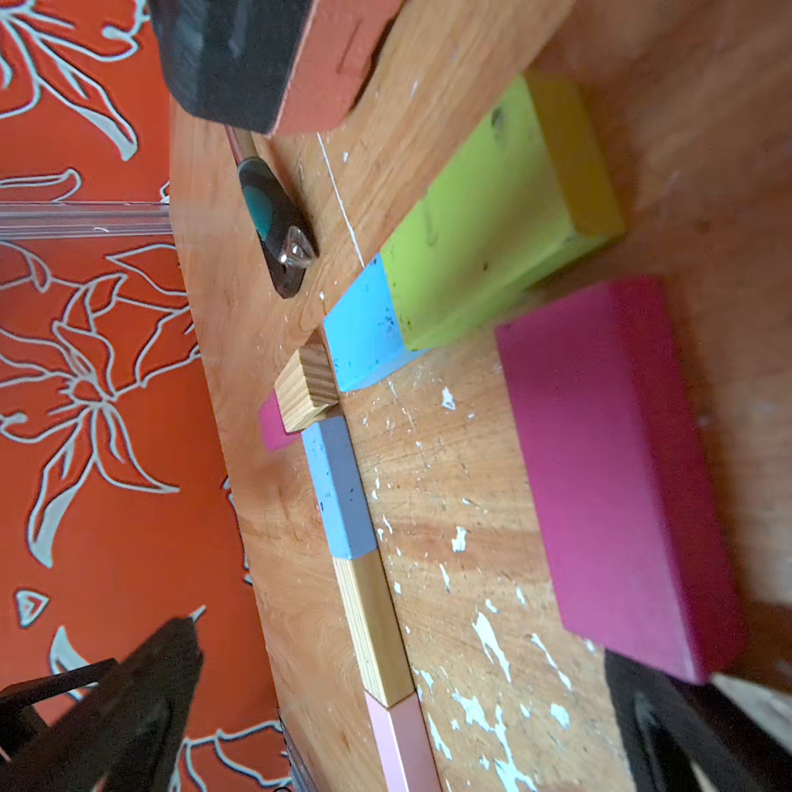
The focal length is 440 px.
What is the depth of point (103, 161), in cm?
59.4
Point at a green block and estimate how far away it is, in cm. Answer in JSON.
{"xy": [517, 207], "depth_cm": 8.3}
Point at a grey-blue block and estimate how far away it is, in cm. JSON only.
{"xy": [328, 443], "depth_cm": 20.9}
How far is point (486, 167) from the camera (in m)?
0.089
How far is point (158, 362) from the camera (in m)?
0.687
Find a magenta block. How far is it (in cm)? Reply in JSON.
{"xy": [605, 424], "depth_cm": 7.3}
